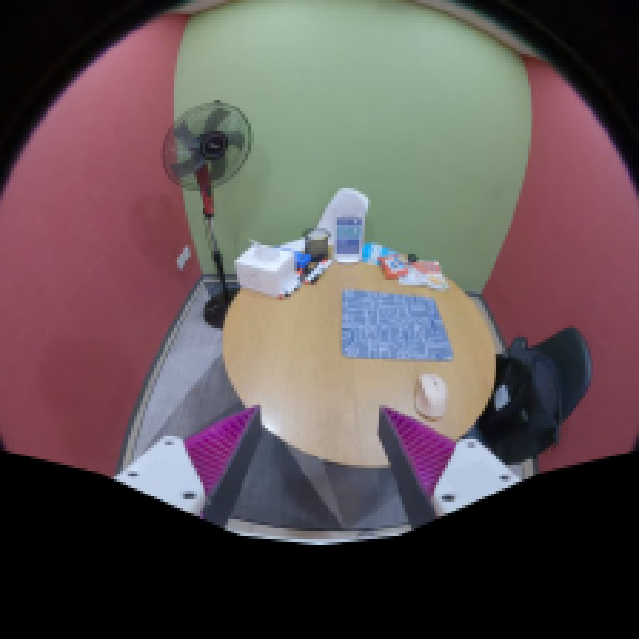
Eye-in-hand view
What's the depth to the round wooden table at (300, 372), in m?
0.558 m

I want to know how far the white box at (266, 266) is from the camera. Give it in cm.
68.2 cm

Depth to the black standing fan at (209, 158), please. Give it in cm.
83.2 cm

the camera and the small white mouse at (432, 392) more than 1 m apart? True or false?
False

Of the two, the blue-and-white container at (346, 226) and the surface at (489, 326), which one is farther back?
The surface at (489, 326)

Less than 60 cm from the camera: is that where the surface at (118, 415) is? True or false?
False

